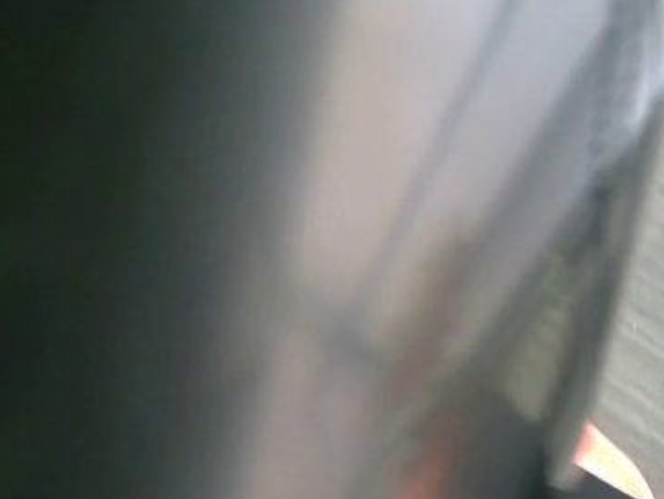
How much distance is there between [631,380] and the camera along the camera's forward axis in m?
0.290

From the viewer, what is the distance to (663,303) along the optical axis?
0.308 metres

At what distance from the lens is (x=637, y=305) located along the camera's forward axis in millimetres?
308

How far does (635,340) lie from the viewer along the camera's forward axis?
299 millimetres
